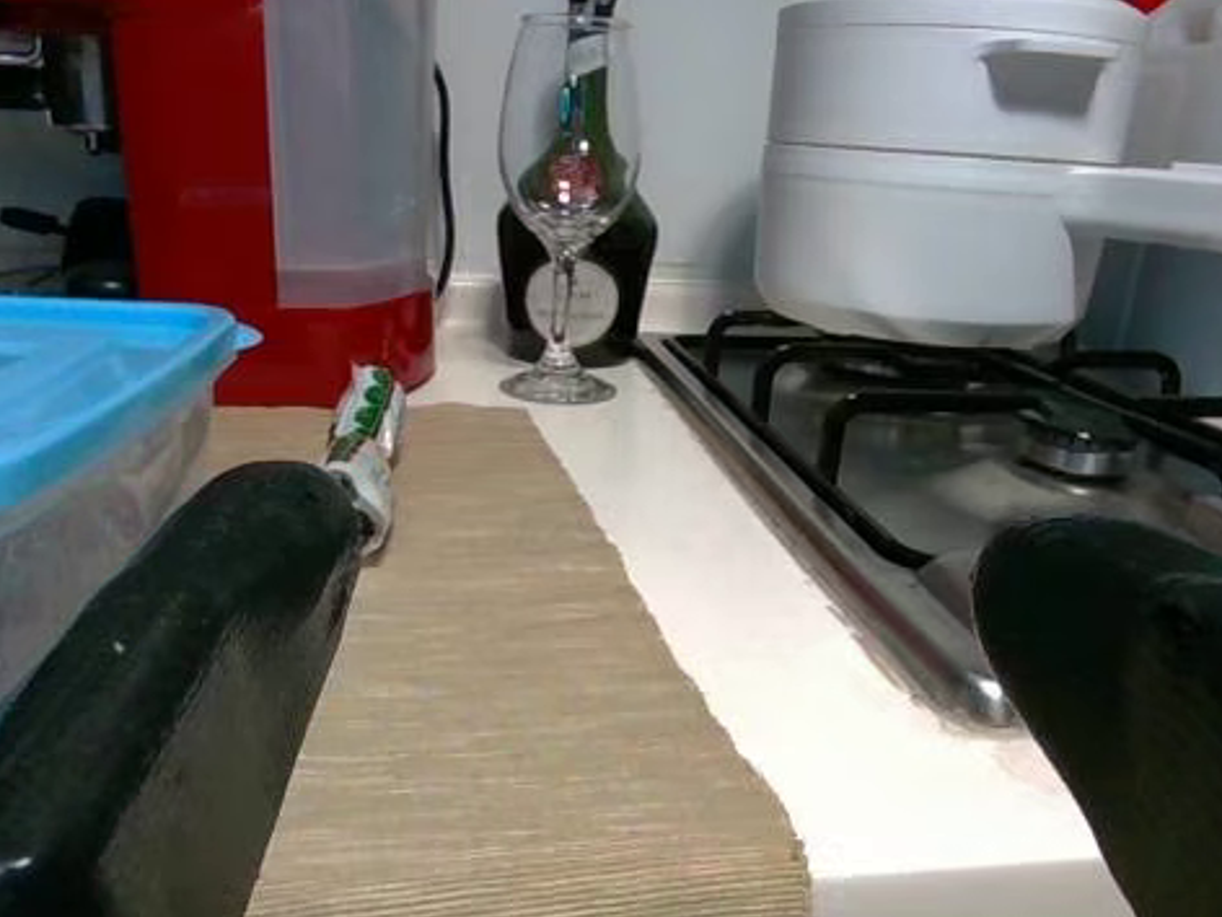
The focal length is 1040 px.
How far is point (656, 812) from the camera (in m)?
0.219
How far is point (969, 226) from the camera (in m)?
0.496
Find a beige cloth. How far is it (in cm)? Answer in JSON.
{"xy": [534, 879], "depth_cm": 19.9}
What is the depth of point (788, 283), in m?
0.554
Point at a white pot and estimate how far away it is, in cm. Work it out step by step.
Pixel: (902, 68)
Edges: (777, 56), (1136, 80)
Apparent size = √((1136 - 777)² + (80 - 56)²) = 360 px
True size ≈ 17.3 cm
Distance from the camera = focal length · true size / apparent size = 1040 · 17.3 / 360 = 50.0 cm
